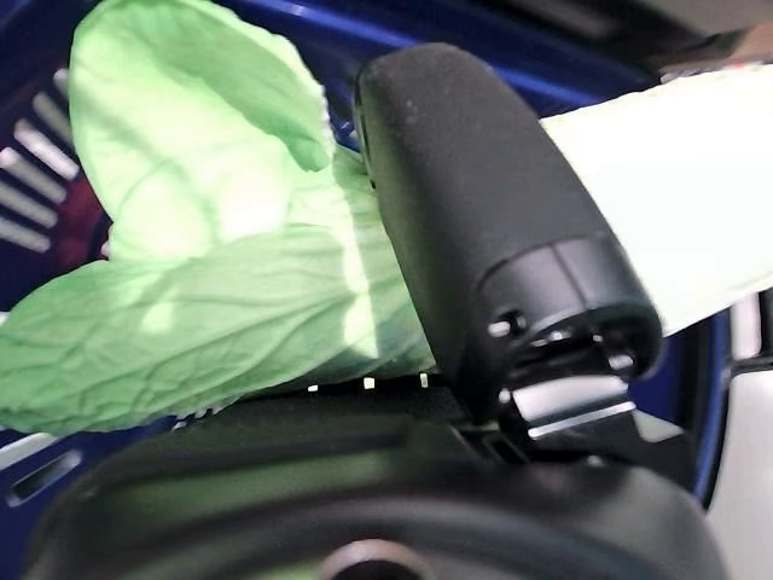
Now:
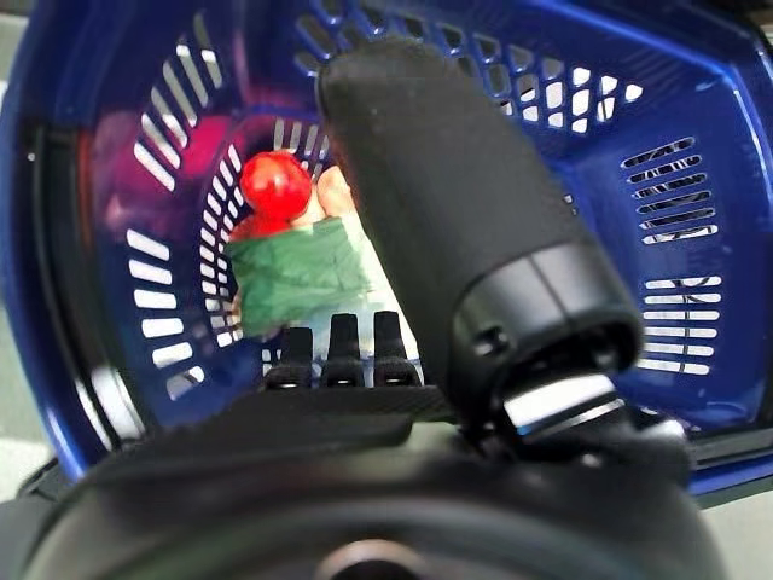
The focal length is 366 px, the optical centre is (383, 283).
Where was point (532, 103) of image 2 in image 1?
hidden
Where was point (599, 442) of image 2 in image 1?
on the gripper
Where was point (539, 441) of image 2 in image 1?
on the gripper
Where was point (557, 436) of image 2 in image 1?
on the gripper
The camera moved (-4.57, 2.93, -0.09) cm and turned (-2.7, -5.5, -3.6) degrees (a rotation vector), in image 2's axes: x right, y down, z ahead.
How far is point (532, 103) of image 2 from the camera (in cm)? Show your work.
Match in image 1: hidden, so can't triangulate
Depth ≈ 30.3 cm
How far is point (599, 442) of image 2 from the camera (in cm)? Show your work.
Match in image 1: it moves with the camera, so can't triangulate
Depth ≈ 5.3 cm
